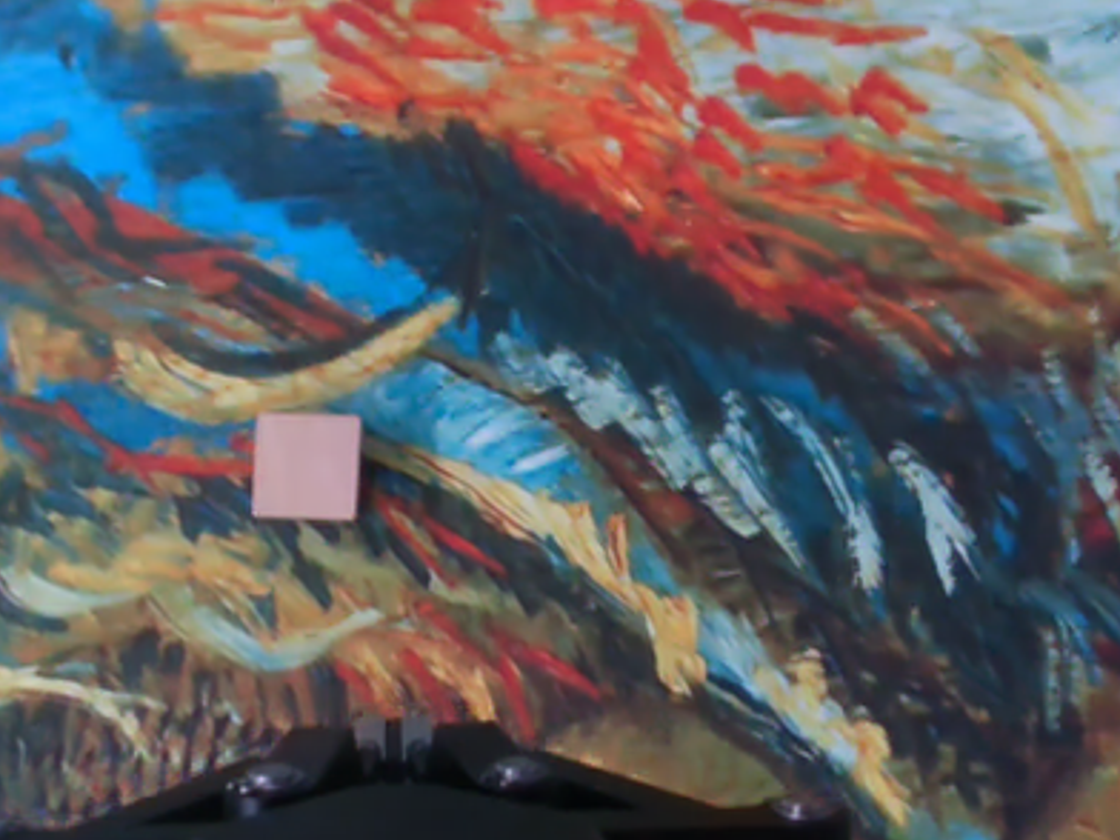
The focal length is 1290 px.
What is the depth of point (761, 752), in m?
0.39
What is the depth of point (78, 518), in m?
0.39
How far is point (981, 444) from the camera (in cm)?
39.7
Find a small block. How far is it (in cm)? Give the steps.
Pixel: (304, 487)
Opposite edges: (256, 464), (359, 469)
Apparent size = √((359 − 256)² + (469 − 464)²) = 103 px
True size ≈ 2.9 cm
Depth = focal length × true size ÷ apparent size = 1290 × 2.9 ÷ 103 = 36.3 cm
